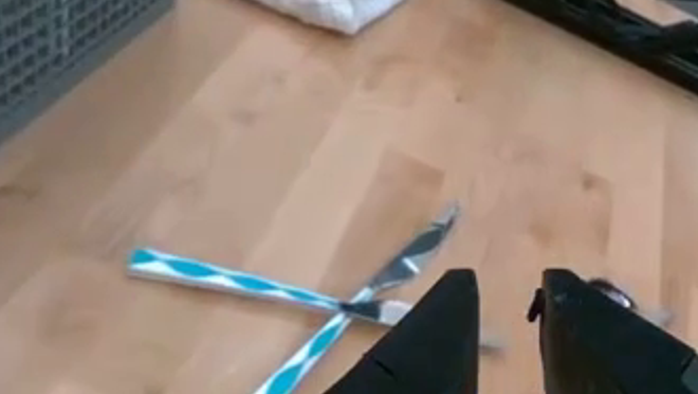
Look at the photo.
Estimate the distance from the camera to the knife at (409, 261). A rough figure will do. 46 cm
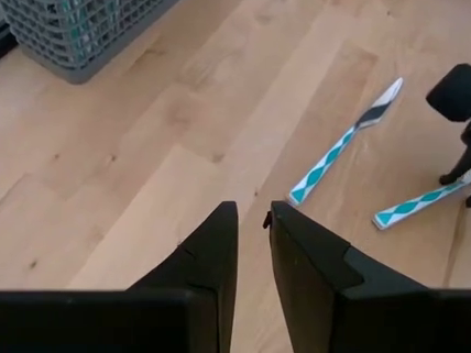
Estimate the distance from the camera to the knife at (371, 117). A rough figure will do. 40 cm
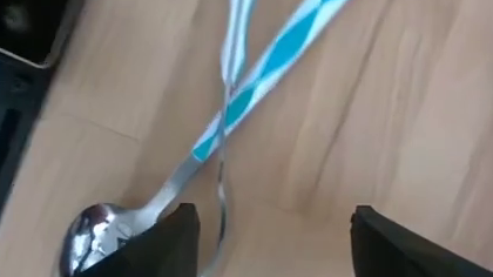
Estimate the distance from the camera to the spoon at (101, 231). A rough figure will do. 13 cm
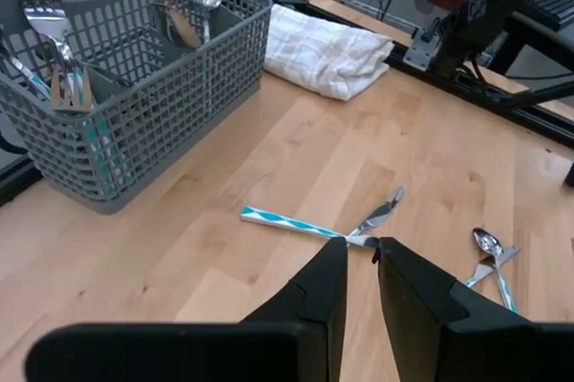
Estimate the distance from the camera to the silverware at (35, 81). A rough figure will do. 29 cm
